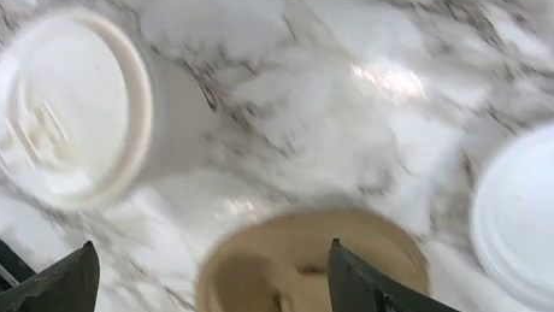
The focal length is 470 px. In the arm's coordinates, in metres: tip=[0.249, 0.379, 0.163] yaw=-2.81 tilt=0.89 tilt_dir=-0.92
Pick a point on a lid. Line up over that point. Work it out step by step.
Lid: pixel (542, 213)
Spot straight below the gripper: (271, 235)
Error right in the image ≈ 0.116 m
Error up in the image ≈ 0.006 m
Image right, in the arm's axes = (cos(yaw), sin(yaw)) = (cos(-2.81), sin(-2.81)) = (-0.946, -0.326)
Image up, in the arm's axes = (-sin(yaw), cos(yaw)) = (0.326, -0.946)
Move = error right × image right + error up × image up = 0.116 × (-0.946, -0.326) + 0.006 × (0.326, -0.946) = (-0.108, -0.043) m
Goal = tip + move = (0.249, 0.379) + (-0.108, -0.043) = (0.141, 0.336) m
Length of the move = √((-0.108)² + (-0.043)²) = 0.116 m
Lined up before moving (within 0.02 m)? 0.116 ≥ 0.02, so no
